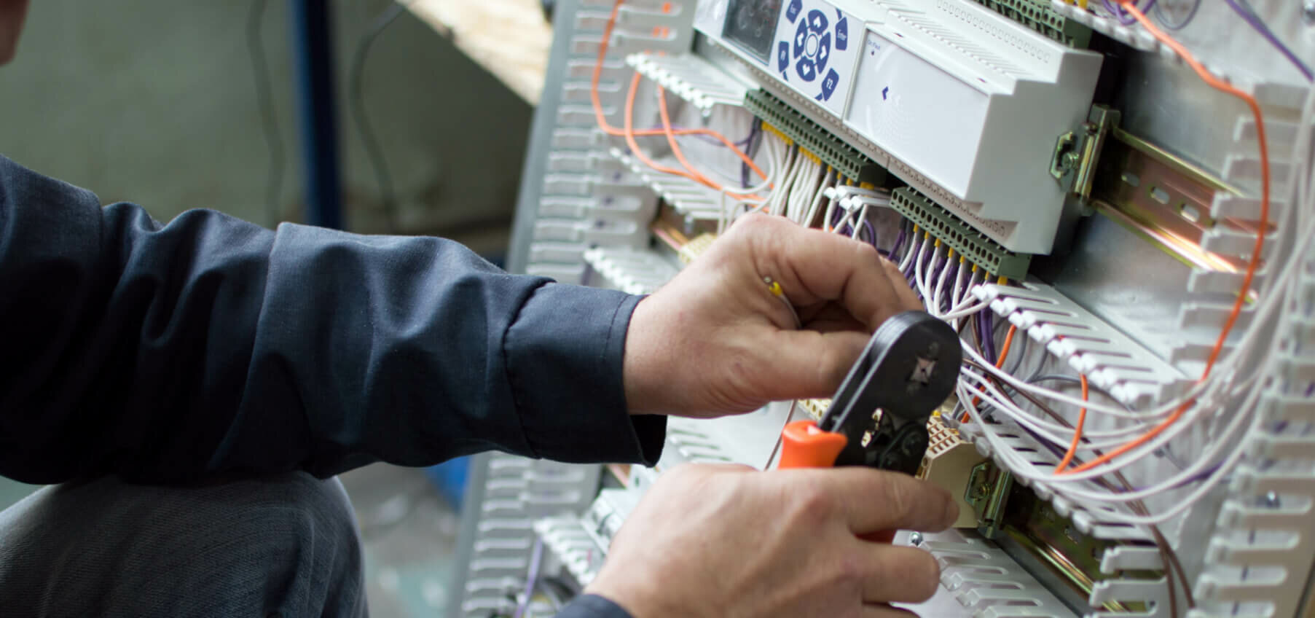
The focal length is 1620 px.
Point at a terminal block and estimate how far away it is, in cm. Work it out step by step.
Location: (959, 235)
Opposite edges: (890, 192), (1024, 275)
Size in pixels = sqrt((1024 - 890)**2 + (275 - 192)**2) = 158 px
True size ~ 8.8 cm
Distance from the camera = focal length * true size / size in pixels = 1620 * 8.8 / 158 = 90.2 cm
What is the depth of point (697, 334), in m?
0.879
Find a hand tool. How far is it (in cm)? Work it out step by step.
Location: (883, 400)
Opposite edges: (816, 467), (954, 329)
Size in pixels = sqrt((954 - 816)**2 + (467 - 329)**2) = 195 px
True size ~ 9.7 cm
Distance from the camera = focal length * true size / size in pixels = 1620 * 9.7 / 195 = 80.6 cm
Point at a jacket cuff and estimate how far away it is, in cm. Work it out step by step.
Location: (578, 377)
Opposite edges: (546, 284), (607, 462)
Size in pixels = sqrt((607 - 546)**2 + (462 - 284)**2) = 188 px
True size ~ 10.6 cm
Distance from the camera = focal length * true size / size in pixels = 1620 * 10.6 / 188 = 91.3 cm
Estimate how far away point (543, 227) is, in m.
1.296
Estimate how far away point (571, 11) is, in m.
1.238
